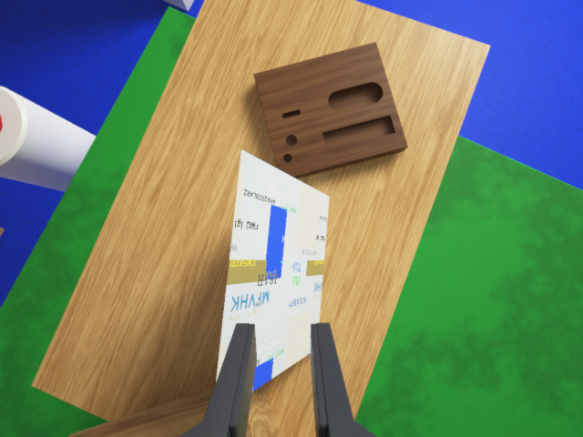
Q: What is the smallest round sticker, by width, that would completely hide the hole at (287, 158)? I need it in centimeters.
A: Roughly 0.8 cm
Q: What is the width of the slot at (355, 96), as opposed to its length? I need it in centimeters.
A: Roughly 2.2 cm
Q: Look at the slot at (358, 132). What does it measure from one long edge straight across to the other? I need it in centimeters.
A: Roughly 1.9 cm
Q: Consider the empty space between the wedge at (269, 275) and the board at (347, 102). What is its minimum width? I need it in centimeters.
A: Roughly 1.0 cm
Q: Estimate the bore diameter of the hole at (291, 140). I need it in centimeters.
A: Roughly 1.1 cm
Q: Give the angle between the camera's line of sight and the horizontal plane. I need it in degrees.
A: Roughly 84 deg
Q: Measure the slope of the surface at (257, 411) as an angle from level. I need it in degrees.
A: Roughly 90 deg
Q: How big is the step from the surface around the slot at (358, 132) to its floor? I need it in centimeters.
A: Roughly 0.5 cm
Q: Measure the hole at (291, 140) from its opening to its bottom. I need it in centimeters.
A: Roughly 0.4 cm
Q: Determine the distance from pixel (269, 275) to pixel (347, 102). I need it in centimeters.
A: Roughly 19.7 cm
